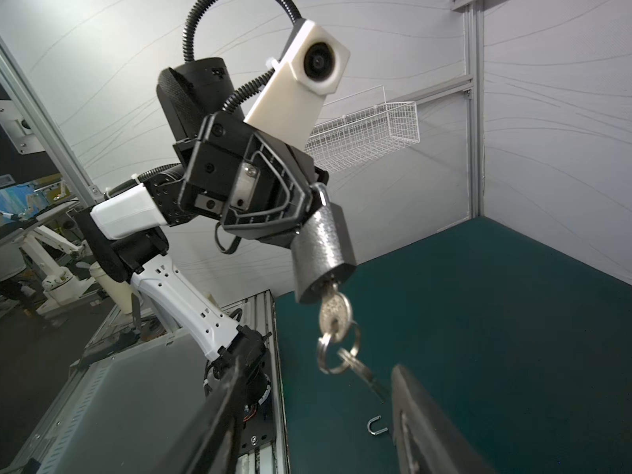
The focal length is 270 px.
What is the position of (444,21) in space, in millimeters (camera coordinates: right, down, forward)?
(325, -515, 657)

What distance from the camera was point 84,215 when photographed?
1.324 feet

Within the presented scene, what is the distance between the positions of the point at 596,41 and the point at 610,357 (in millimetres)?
510

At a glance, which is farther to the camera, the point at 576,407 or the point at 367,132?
the point at 367,132

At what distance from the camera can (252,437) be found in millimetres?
485

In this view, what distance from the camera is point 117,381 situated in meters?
0.700

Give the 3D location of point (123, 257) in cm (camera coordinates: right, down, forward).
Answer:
(-30.4, 3.0, 42.5)

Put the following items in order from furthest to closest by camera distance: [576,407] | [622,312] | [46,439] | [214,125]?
[46,439]
[622,312]
[576,407]
[214,125]

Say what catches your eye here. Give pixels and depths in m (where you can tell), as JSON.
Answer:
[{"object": "spare key", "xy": [364, 375]}, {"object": "ring", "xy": [335, 348]}, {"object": "padlock", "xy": [321, 250], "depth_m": 0.104}, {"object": "silver key", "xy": [333, 307], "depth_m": 0.100}]

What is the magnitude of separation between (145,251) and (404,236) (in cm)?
71.3

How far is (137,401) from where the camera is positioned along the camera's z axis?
0.626 m

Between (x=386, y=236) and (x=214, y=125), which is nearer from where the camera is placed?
(x=214, y=125)

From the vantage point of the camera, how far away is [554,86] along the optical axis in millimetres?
546

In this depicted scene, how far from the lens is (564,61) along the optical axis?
51.3 centimetres

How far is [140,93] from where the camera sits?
23.19 inches

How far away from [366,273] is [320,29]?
0.676 m

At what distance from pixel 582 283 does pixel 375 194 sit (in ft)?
1.637

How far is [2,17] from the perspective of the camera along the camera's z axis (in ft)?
1.654
